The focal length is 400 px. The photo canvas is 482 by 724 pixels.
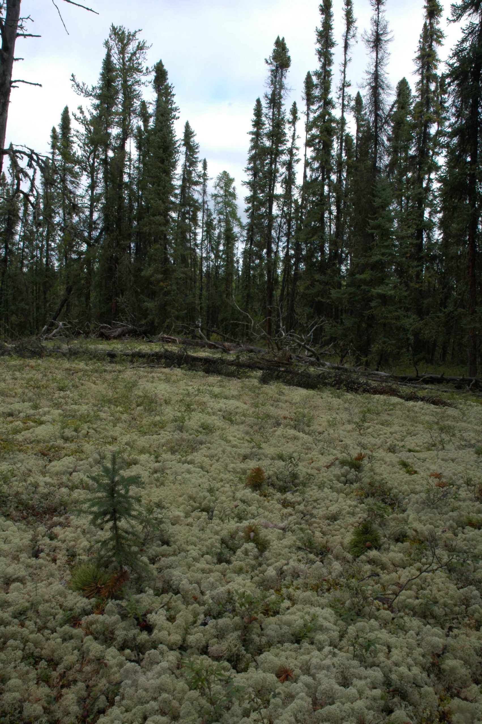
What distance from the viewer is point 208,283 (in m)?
42.7

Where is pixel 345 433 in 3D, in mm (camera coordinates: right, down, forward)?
(1413, 967, 5461)

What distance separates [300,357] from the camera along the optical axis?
36.0 feet

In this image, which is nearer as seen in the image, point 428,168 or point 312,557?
point 312,557

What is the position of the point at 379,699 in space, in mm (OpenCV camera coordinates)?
(668, 1631, 1942)

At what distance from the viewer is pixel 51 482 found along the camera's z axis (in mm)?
3645

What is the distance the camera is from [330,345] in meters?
10.6

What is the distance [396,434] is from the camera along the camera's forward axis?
5.51 metres

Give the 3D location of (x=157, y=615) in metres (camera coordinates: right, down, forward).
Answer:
(-0.50, 1.51, 2.40)

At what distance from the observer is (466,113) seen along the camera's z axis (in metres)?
13.1

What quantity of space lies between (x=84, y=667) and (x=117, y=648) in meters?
0.19

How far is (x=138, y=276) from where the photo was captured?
955 inches

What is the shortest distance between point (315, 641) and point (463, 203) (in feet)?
47.3

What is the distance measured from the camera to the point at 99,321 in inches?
950

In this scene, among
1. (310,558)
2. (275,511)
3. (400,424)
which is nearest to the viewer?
(310,558)

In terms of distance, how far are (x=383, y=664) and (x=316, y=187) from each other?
73.8ft

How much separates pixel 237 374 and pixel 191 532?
622 centimetres

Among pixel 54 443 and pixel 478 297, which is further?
pixel 478 297

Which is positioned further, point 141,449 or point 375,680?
point 141,449

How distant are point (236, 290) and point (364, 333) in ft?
87.6

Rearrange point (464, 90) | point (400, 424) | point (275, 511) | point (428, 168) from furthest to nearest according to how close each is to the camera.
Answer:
point (428, 168), point (464, 90), point (400, 424), point (275, 511)

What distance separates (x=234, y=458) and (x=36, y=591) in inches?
95.2

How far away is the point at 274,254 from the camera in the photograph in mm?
26562
